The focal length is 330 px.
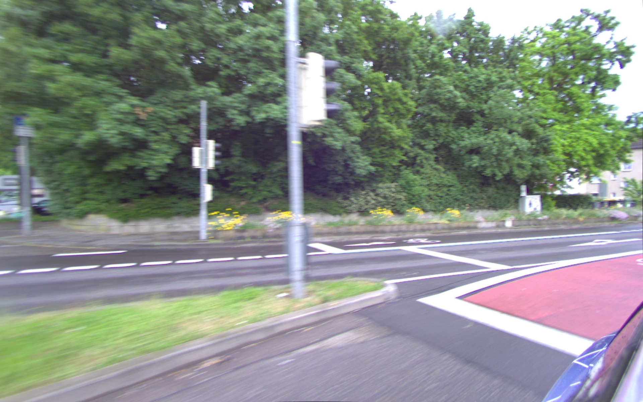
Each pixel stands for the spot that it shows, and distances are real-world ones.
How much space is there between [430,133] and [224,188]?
11.9 metres

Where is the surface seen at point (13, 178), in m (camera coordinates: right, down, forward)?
(-20.27, -1.18, 22.21)

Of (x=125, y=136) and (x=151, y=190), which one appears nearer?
(x=125, y=136)

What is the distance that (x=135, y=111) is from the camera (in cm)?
960

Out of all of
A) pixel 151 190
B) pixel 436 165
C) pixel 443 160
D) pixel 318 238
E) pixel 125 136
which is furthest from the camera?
pixel 443 160

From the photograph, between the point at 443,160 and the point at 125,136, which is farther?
the point at 443,160

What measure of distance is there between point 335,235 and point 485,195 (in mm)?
14266

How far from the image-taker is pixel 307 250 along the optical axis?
9.24 m

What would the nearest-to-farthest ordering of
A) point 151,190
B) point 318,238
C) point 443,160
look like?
point 318,238 < point 151,190 < point 443,160

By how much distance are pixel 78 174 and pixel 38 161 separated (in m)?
2.20

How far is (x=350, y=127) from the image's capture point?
44.0ft

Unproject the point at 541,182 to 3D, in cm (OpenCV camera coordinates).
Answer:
(1805, -111, 2672)

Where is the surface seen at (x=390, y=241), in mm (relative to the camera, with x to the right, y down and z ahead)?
(2498, 1463, 11370)

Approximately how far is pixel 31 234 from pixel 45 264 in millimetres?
5593

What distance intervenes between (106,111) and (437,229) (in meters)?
12.6

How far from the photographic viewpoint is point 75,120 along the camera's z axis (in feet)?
30.9

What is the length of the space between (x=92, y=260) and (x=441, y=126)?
17.3 meters

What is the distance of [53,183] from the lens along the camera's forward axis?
12.2 metres

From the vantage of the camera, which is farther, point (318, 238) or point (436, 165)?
point (436, 165)

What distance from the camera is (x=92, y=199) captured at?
1239cm

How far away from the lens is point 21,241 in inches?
388

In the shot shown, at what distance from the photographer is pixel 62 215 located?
41.1 ft

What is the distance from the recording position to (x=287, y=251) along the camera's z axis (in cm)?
924
